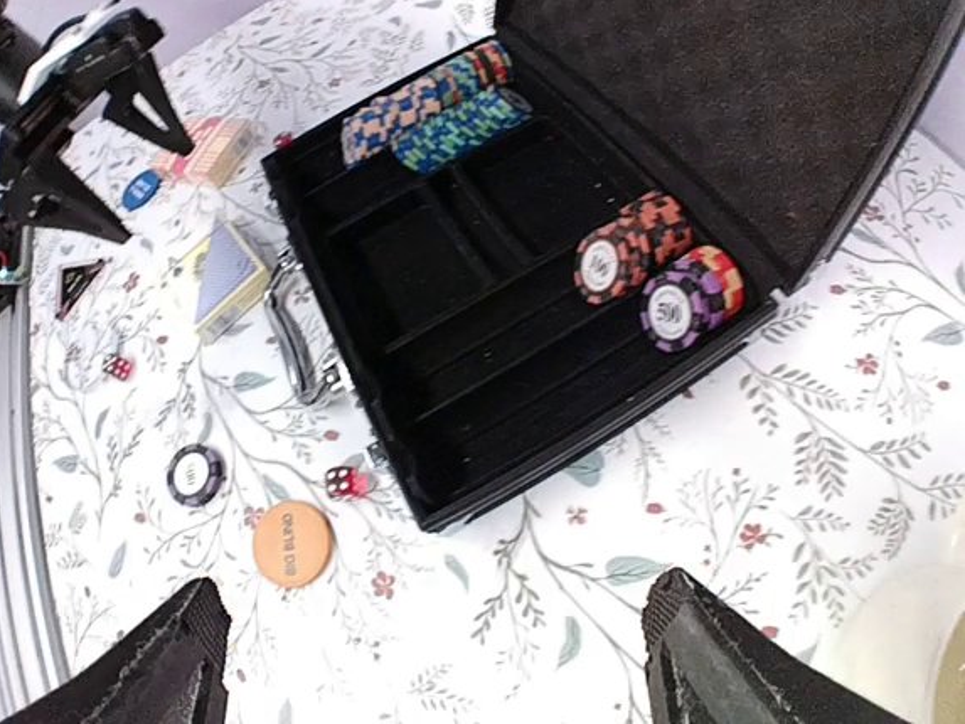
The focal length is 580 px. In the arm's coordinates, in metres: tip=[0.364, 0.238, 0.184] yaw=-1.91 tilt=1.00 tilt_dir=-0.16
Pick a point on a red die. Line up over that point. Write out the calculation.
Red die: at (346, 484)
Where the gripper would land: (537, 614)
Error right in the image ≈ -0.091 m
Error up in the image ≈ 0.070 m
Image right, in the arm's axes = (cos(yaw), sin(yaw)) = (cos(-1.91), sin(-1.91)) = (-0.333, -0.943)
Image up, in the arm's axes = (-sin(yaw), cos(yaw)) = (0.943, -0.333)
Move = error right × image right + error up × image up = -0.091 × (-0.333, -0.943) + 0.070 × (0.943, -0.333) = (0.096, 0.063) m
New position = tip + move = (0.364, 0.238) + (0.096, 0.063) = (0.460, 0.301) m
Distance to move = √(0.096² + 0.063²) = 0.115 m
Lined up already (within 0.02 m)? 0.115 ≥ 0.02, so no
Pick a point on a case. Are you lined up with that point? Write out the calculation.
Case: at (738, 66)
Where the gripper would land: (537, 614)
Error right in the image ≈ 0.139 m
Error up in the image ≈ 0.222 m
Image right, in the arm's axes = (cos(yaw), sin(yaw)) = (cos(-1.91), sin(-1.91)) = (-0.333, -0.943)
Image up, in the arm's axes = (-sin(yaw), cos(yaw)) = (0.943, -0.333)
Move = error right × image right + error up × image up = 0.139 × (-0.333, -0.943) + 0.222 × (0.943, -0.333) = (0.163, -0.205) m
New position = tip + move = (0.364, 0.238) + (0.163, -0.205) = (0.527, 0.033) m
Distance to move = √(0.163² + (-0.205)²) = 0.262 m
Lined up (within 0.02 m)? 0.262 ≥ 0.02, so no
